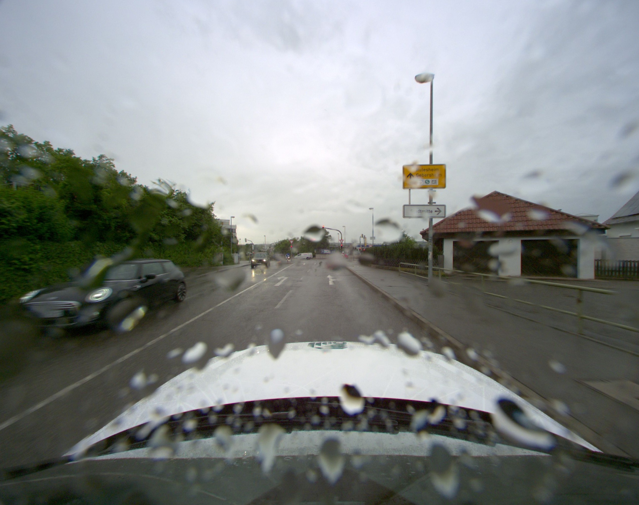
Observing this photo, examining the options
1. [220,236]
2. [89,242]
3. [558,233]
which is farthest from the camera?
[220,236]

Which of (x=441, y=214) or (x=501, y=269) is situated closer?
(x=441, y=214)

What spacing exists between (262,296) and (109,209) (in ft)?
26.7

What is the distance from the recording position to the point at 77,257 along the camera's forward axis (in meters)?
8.74

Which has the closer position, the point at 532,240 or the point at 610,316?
the point at 610,316

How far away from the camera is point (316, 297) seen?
26.0ft

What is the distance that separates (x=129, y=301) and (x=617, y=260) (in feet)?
73.4

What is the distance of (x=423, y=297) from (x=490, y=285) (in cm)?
565

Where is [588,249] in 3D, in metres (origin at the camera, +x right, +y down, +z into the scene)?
(14.00, -0.07, 12.64)

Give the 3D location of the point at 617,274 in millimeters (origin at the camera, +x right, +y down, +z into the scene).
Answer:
(16400, 1310, 13344)

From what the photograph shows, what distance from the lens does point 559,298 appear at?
7.59 m

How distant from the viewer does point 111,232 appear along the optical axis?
1070 cm

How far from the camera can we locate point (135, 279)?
5.94 m

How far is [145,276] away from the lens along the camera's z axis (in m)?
6.22

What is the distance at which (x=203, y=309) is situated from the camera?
6.50 meters

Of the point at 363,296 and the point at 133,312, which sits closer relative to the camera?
the point at 133,312

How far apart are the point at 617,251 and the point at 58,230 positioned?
92.1 ft

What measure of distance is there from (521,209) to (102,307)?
758 inches

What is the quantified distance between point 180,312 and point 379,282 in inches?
302

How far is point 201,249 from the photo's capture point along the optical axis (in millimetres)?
27426

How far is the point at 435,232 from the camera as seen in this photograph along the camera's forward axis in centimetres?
1550

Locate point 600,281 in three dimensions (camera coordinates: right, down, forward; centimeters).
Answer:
(1429, 153, 1236)

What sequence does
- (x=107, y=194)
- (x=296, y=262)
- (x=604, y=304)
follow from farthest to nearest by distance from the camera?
(x=296, y=262) > (x=107, y=194) > (x=604, y=304)
